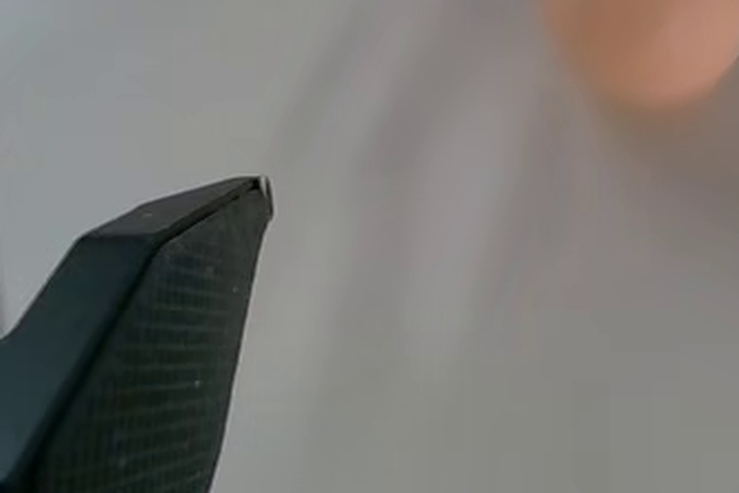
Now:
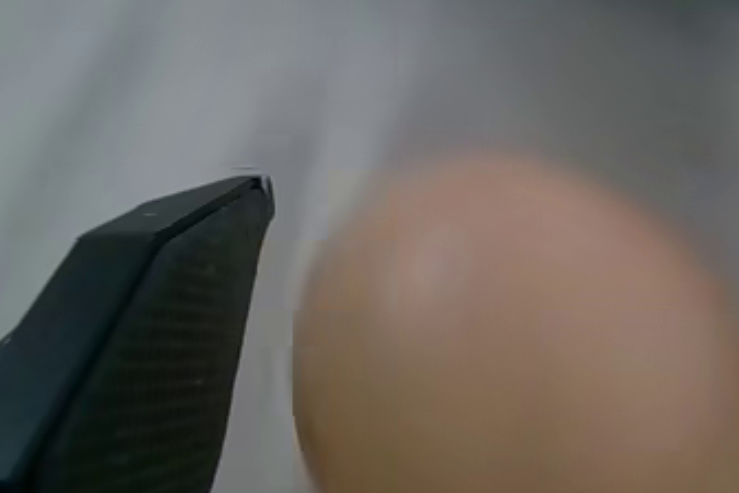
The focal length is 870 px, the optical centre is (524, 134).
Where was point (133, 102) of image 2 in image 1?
out of view
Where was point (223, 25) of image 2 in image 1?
out of view
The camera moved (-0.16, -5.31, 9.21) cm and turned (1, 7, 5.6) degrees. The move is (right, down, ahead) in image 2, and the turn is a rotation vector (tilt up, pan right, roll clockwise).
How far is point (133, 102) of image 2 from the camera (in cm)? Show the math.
In image 1: out of view, so can't triangulate
Depth ≈ 14.3 cm
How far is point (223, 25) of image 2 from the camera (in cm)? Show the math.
In image 1: out of view, so can't triangulate
Depth ≈ 15.3 cm
